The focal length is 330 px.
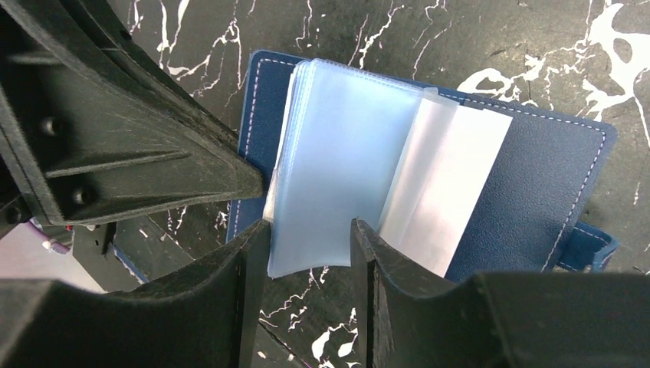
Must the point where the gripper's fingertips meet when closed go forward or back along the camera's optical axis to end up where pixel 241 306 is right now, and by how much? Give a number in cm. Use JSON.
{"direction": "back", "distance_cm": 5.8}

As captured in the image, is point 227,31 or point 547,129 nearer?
point 547,129

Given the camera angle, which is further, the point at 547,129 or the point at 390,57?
the point at 390,57

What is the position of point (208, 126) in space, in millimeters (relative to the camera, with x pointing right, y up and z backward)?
(-49, 25, -139)

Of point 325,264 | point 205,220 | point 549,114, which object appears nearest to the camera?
point 549,114

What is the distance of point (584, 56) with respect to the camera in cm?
12.9

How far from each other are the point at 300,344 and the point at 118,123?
182 mm

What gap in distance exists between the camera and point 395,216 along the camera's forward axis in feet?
0.45

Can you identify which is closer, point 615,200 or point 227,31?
point 615,200

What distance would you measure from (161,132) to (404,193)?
99mm

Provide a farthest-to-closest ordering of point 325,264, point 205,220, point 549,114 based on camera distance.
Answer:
point 205,220, point 325,264, point 549,114

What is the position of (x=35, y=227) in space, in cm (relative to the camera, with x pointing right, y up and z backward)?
(-35.1, -4.8, -39.7)

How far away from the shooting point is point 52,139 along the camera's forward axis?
120mm

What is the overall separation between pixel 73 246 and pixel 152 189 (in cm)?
30.5

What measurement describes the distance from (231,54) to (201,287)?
6.91 inches

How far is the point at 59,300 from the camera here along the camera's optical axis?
0.109 ft

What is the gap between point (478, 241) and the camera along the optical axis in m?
0.14

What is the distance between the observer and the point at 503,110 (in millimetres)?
126

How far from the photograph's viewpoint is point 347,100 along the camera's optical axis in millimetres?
126

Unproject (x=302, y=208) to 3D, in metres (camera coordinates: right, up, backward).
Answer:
(-0.010, -0.009, -0.143)

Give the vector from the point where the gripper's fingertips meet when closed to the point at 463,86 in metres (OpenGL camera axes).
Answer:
(0.071, 0.064, -0.002)

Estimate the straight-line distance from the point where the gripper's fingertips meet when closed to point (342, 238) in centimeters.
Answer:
1.6

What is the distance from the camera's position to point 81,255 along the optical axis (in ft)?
1.17

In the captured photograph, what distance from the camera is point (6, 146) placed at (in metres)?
0.11

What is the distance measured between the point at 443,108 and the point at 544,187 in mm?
50

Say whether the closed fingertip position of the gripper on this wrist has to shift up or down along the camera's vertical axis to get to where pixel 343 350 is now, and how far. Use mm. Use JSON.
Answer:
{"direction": "down", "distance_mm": 88}

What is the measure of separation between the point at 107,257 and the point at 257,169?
278mm
